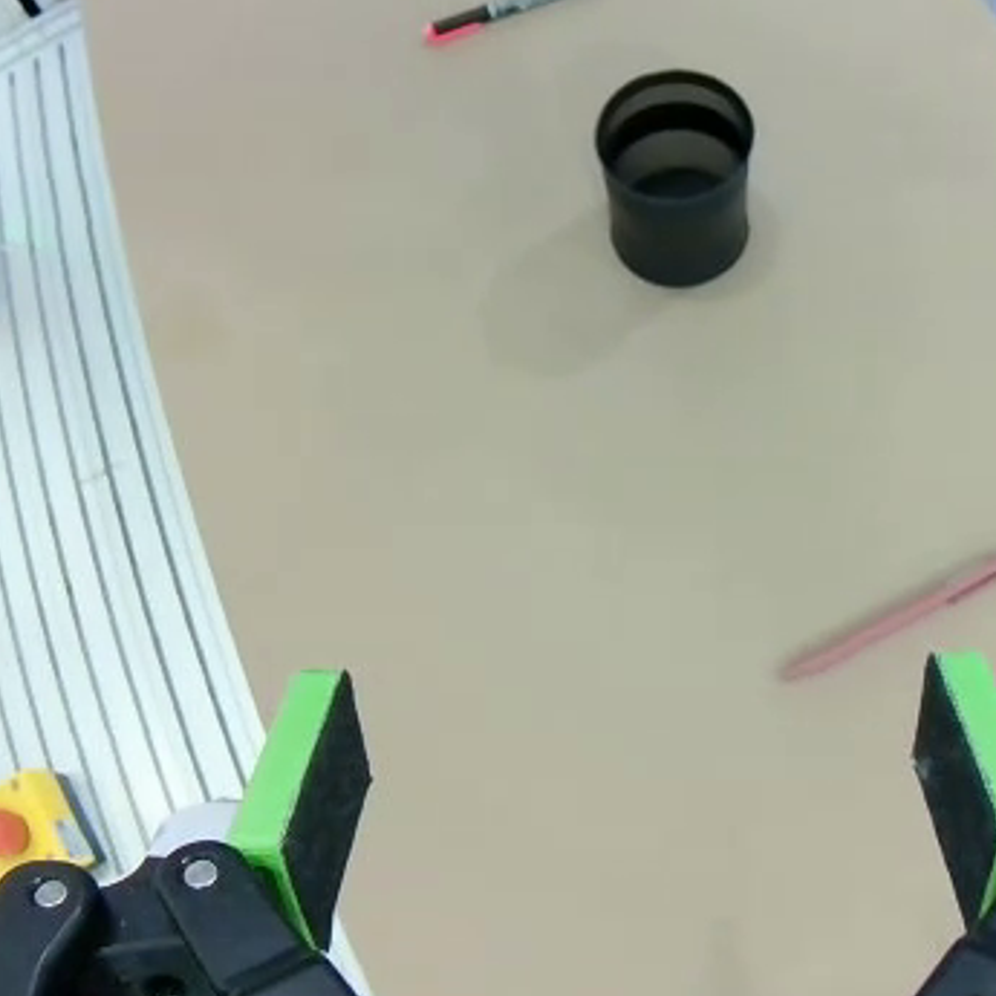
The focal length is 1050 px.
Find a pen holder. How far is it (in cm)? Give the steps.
Location: (671, 131)
Edges: (674, 73), (674, 284)
Apparent span = 284 - 73 = 211 px
Real span ≈ 11.9 cm
Depth = focal length × real span / apparent span = 1050 × 11.9 / 211 = 59.2 cm
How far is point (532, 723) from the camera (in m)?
0.524
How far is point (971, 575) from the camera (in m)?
0.526
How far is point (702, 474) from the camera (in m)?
0.565
